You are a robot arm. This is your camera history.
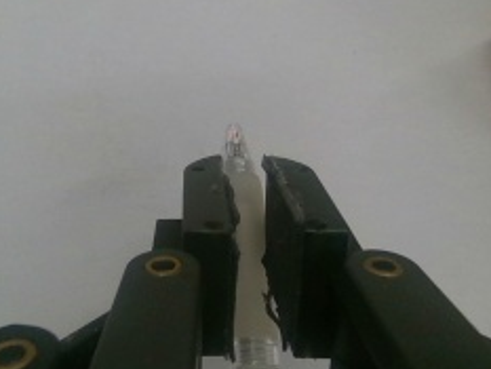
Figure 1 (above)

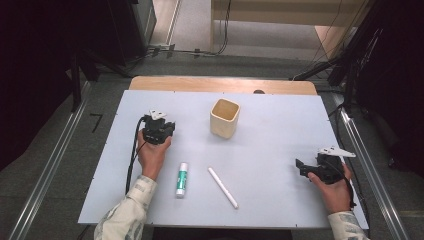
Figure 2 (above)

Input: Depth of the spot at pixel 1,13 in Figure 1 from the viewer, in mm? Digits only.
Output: 186
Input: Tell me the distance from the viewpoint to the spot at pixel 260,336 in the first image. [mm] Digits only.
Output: 88
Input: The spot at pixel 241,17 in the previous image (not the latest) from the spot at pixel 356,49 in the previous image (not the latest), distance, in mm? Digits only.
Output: 52
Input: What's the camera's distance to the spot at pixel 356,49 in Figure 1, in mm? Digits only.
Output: 205
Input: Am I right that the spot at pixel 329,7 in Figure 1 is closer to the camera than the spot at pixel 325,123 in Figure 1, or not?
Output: nope
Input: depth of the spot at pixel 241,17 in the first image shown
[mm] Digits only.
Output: 205
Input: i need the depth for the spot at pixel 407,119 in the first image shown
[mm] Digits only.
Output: 187
